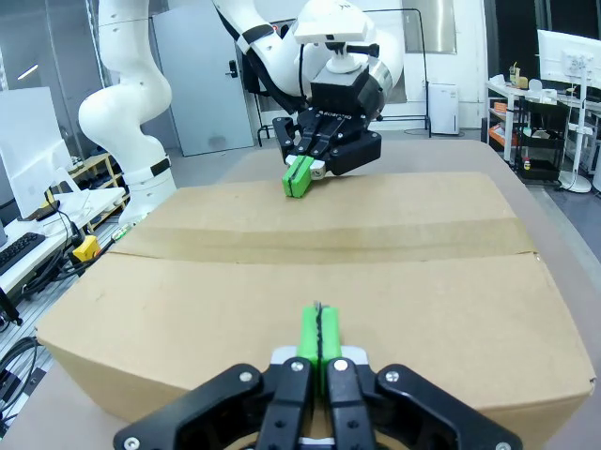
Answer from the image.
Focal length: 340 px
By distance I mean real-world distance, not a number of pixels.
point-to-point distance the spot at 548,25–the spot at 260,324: 457.6 centimeters.
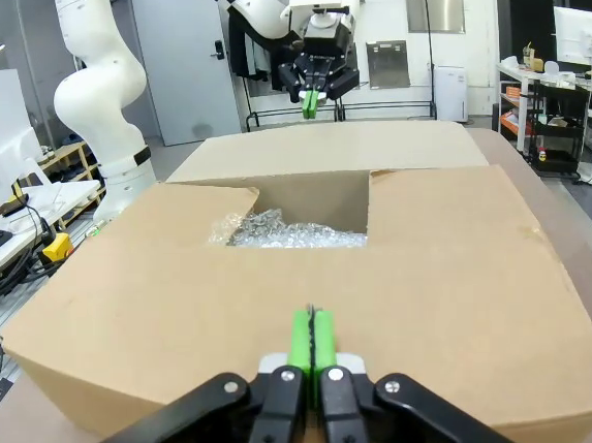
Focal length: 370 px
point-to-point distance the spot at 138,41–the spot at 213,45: 90.0 centimeters.
